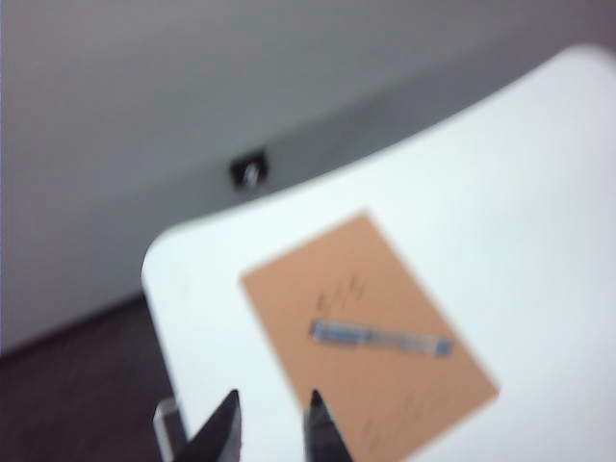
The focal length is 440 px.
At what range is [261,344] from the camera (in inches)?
18.76

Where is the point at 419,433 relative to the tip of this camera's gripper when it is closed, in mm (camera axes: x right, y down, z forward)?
(107, 154, 322)

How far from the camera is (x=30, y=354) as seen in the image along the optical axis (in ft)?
4.012

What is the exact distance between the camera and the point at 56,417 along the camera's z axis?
1133 mm

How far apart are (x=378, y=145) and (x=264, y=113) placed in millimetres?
361

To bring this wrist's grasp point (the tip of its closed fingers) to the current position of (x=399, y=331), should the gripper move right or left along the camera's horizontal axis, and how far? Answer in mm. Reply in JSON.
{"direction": "right", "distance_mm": 100}

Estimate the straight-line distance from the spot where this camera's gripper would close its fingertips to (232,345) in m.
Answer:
0.402

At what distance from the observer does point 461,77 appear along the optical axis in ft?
3.583

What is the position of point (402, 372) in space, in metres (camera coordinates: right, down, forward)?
(0.089, 0.143, 0.448)

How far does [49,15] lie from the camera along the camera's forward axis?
621 mm

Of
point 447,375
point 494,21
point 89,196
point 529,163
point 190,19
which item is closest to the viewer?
point 447,375

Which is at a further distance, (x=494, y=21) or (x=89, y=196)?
(x=494, y=21)

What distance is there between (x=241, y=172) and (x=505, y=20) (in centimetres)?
70.5

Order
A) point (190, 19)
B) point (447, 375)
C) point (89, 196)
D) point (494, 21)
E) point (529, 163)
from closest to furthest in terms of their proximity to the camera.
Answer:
point (447, 375) → point (529, 163) → point (190, 19) → point (89, 196) → point (494, 21)

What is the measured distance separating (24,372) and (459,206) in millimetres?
1244

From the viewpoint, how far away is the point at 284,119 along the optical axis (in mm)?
960

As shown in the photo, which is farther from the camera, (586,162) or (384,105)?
(384,105)

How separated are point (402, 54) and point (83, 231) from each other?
31.46 inches

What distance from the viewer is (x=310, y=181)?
114.6 cm

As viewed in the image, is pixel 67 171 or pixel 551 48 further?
pixel 551 48

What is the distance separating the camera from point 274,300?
50.0 cm

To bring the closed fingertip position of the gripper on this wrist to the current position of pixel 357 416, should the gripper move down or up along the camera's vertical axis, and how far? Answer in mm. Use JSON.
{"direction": "down", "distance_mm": 142}

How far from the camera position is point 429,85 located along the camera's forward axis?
1.067 metres

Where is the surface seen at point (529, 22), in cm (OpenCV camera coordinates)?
(51.2, -50.2, 105.1)

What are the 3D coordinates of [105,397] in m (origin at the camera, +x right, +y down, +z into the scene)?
(-0.552, 0.435, 1.150)

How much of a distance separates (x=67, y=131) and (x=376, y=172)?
552mm

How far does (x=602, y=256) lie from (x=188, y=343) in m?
0.479
